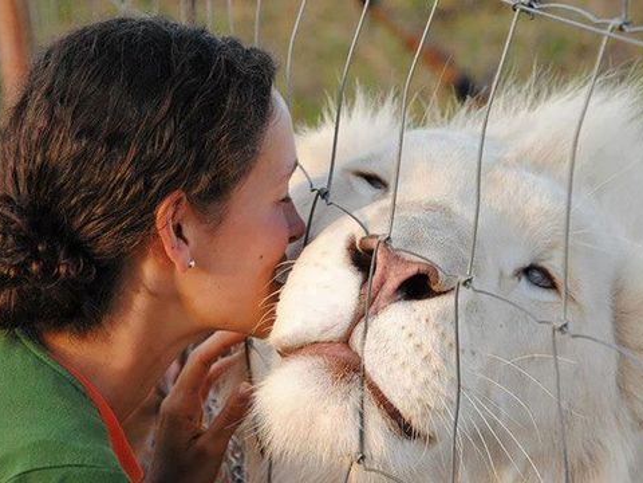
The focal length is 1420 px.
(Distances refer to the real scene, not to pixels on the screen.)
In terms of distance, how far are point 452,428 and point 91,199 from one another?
2.52 ft

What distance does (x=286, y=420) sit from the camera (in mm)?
2599

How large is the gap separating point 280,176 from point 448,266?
1.25 ft

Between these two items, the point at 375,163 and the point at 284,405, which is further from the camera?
the point at 375,163

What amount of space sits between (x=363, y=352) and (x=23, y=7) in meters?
2.48

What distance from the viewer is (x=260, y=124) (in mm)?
2685

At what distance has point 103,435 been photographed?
8.09 ft

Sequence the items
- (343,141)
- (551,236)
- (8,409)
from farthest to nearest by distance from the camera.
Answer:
1. (343,141)
2. (551,236)
3. (8,409)

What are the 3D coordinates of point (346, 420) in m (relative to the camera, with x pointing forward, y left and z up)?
(2.52, -0.04, -0.32)

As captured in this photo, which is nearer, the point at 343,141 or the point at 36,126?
the point at 36,126

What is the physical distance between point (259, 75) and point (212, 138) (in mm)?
199

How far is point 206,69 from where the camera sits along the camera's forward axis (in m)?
2.63

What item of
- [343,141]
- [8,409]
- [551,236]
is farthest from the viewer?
[343,141]

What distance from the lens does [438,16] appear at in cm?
1020

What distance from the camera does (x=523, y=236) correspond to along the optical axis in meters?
2.81

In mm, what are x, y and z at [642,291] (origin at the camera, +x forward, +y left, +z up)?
(2945, -662, -104)

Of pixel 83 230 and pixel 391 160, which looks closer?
pixel 83 230

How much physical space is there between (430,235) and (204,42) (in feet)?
1.84

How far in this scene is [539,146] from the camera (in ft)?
10.3

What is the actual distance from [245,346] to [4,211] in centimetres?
84

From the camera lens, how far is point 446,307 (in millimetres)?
2530

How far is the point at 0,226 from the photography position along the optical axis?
2.55 m

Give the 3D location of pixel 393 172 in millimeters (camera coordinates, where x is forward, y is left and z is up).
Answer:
(3024, -152, 147)
